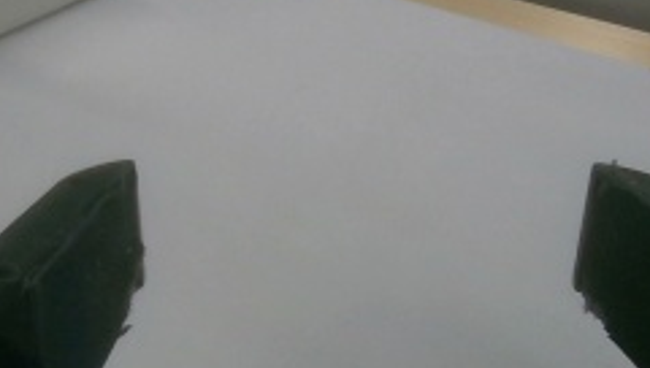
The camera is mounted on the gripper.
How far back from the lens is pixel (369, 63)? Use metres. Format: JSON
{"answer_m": 0.367}
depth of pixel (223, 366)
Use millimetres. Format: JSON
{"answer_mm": 218}
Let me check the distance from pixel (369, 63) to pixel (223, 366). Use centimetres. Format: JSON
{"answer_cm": 21.7}
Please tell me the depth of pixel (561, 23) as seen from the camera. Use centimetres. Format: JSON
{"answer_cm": 45.3}
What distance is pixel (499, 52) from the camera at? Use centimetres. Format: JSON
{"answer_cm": 38.2}
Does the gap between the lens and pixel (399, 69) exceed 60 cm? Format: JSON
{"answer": false}
